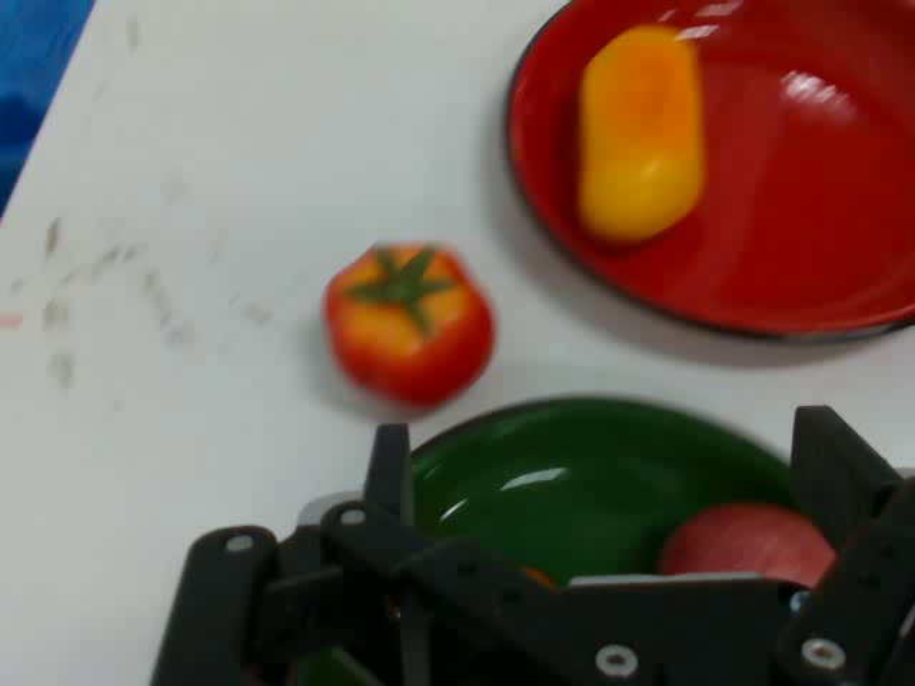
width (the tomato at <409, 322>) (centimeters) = 6.3
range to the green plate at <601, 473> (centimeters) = 35.1
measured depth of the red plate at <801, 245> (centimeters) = 42.4
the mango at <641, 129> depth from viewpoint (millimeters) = 399
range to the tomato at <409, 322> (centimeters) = 34.0
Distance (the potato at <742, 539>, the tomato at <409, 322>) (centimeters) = 14.4
